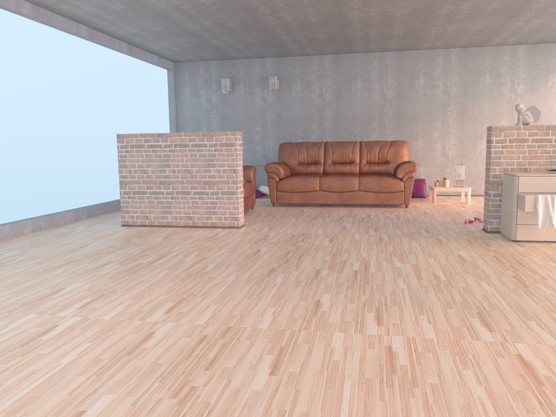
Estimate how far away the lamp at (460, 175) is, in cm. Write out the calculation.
Edges: (459, 163), (459, 186)
True span: about 35.2 cm
Span in pixels = 186 - 163 = 23 px
Focal length: about 480 px
Distance from the camera = focal length * true span / span in pixels = 480 * 35.2 / 23 = 734.6 cm
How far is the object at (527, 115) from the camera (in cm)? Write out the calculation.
Edges: (516, 111), (540, 111)
True span: about 23.8 cm
Span in pixels = 540 - 516 = 24 px
Distance from the camera = focal length * true span / span in pixels = 480 * 23.8 / 24 = 476.0 cm
